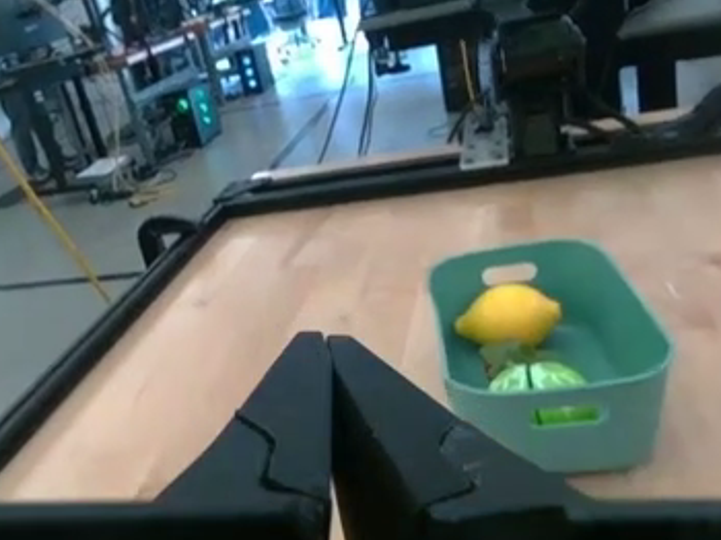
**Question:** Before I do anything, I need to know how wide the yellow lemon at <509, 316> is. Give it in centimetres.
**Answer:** 3 centimetres

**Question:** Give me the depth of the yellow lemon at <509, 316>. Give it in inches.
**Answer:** 16 inches

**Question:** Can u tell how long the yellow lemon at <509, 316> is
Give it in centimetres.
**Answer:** 6 centimetres

